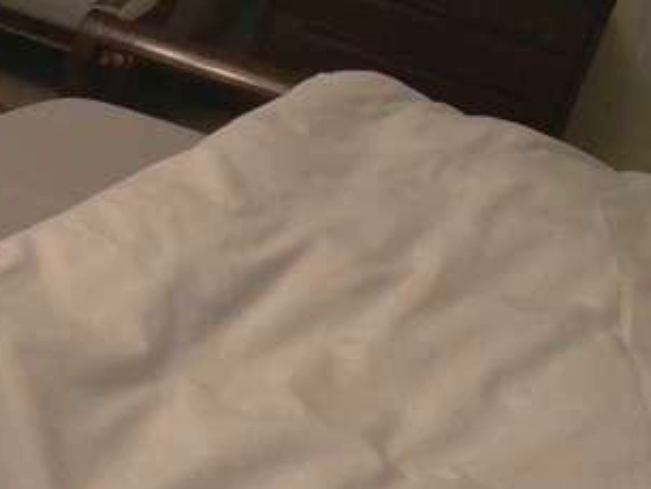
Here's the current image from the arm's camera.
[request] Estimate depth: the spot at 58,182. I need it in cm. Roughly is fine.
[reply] 118
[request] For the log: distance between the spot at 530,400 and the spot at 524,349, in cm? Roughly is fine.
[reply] 8
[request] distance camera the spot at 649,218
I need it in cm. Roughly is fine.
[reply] 120
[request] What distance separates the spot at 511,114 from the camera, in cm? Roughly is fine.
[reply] 298
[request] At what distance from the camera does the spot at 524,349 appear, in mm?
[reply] 659
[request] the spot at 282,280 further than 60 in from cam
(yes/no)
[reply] no
